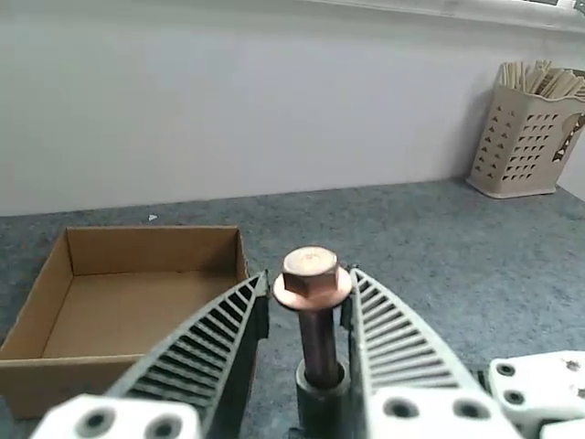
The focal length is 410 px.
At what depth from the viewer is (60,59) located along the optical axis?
0.396 m

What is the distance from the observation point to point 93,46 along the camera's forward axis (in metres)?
0.401

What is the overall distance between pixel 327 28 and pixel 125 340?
0.387 meters

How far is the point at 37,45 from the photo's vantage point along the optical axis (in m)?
0.383

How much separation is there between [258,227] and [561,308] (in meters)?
0.332

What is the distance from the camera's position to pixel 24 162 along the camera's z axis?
1.414ft

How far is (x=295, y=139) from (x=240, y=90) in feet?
0.320

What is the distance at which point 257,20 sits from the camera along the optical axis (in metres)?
0.442

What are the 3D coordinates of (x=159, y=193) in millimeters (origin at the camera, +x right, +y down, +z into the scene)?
(-162, -33, 503)

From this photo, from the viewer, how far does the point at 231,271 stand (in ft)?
1.352

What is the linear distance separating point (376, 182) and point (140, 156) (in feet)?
1.099

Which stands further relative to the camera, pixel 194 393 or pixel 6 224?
pixel 6 224

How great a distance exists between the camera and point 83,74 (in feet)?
1.344

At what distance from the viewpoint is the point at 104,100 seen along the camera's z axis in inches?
16.86

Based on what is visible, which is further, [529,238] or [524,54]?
[524,54]

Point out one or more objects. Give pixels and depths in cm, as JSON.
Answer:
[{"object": "bolt", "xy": [314, 273], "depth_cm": 10.7}]

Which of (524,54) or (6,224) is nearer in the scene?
(6,224)

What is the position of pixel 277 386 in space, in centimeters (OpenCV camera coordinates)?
(-1.1, 12.3, 30.6)
